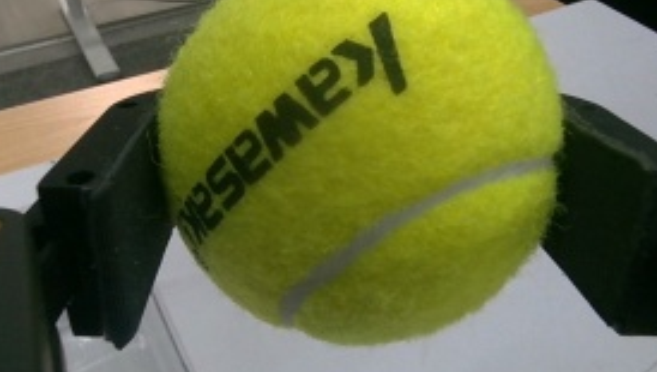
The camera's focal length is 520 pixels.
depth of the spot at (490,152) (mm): 77
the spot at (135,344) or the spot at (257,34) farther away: spot at (135,344)
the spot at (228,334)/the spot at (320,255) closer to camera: spot at (320,255)
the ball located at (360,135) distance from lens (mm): 73
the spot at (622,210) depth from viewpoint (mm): 84
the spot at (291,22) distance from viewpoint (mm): 75
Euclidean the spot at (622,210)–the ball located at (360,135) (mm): 45
